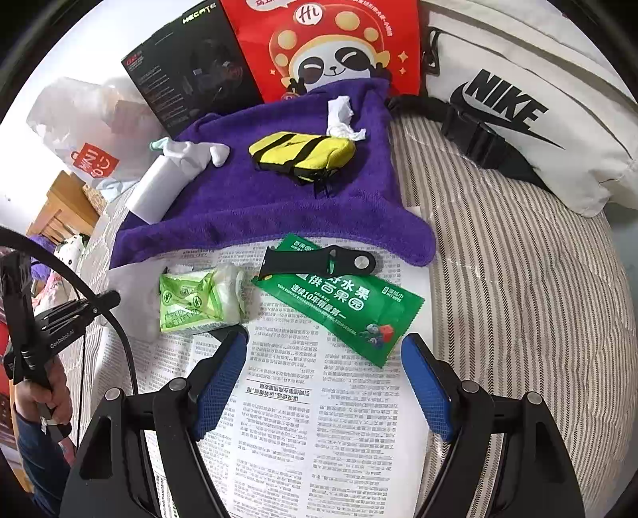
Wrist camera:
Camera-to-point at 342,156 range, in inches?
approximately 7.9in
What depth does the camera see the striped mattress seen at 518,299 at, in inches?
approximately 5.8in
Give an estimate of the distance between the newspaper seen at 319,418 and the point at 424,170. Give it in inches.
approximately 9.4in
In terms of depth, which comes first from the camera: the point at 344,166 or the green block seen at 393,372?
not found
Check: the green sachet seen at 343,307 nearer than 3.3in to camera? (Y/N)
N
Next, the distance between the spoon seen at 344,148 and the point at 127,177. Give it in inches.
spoon not visible
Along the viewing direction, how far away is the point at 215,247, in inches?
approximately 8.8in
